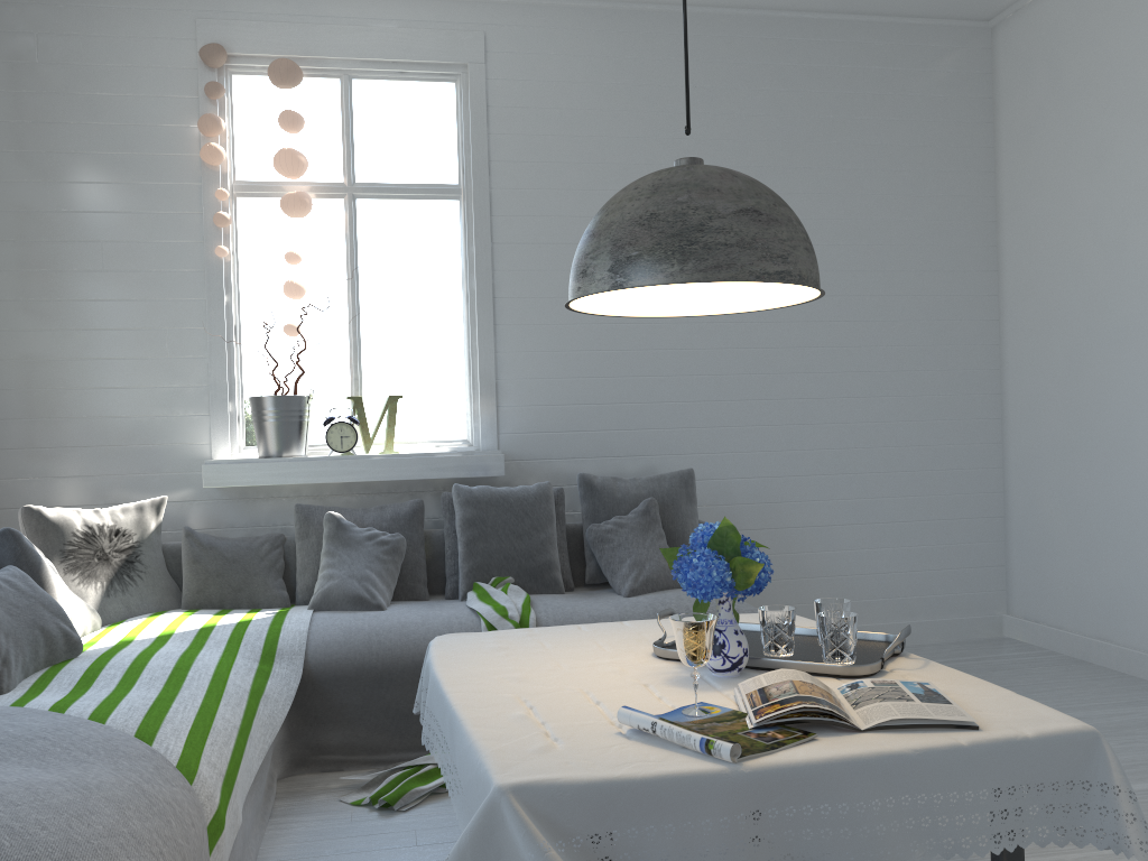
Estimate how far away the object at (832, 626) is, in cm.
256.9
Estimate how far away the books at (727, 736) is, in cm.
186.9
